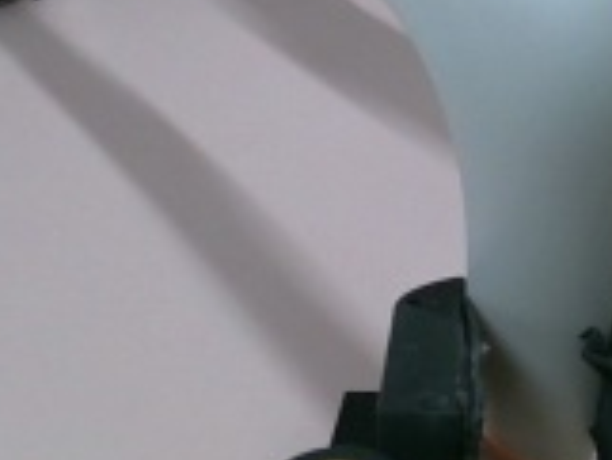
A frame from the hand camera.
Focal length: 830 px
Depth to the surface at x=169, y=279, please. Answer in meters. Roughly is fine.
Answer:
Roughly 0.16 meters.
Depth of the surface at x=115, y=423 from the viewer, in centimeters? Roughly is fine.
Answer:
The camera is 14 centimeters from the surface at x=115, y=423.
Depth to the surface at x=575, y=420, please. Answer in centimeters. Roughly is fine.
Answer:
It's roughly 9 centimeters from the lens.
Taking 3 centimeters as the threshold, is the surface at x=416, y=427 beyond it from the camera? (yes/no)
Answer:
Yes
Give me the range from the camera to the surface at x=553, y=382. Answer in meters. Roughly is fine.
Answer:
It's roughly 0.09 meters from the lens.
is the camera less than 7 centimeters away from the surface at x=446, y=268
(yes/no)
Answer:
No
